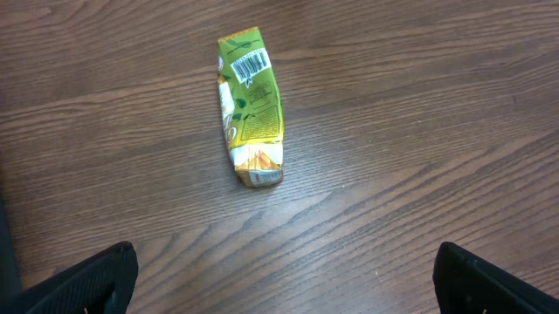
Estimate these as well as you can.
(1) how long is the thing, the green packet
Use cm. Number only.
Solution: 13.7
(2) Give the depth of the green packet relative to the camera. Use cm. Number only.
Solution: 23.7
